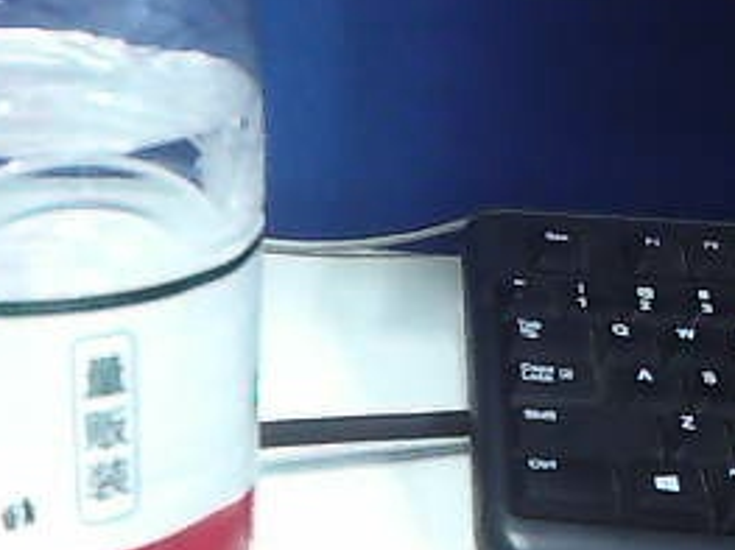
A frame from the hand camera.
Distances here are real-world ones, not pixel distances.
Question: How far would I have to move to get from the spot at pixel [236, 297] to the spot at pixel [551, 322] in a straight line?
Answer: About 0.211 metres.

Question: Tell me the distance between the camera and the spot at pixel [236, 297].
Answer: Close to 0.174 metres.

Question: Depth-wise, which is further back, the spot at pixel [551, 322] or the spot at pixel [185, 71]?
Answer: The spot at pixel [551, 322] is further away.

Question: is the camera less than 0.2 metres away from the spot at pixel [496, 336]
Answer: no

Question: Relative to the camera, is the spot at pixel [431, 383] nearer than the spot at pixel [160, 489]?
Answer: no

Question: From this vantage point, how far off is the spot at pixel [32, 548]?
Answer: 0.166 metres, roughly.

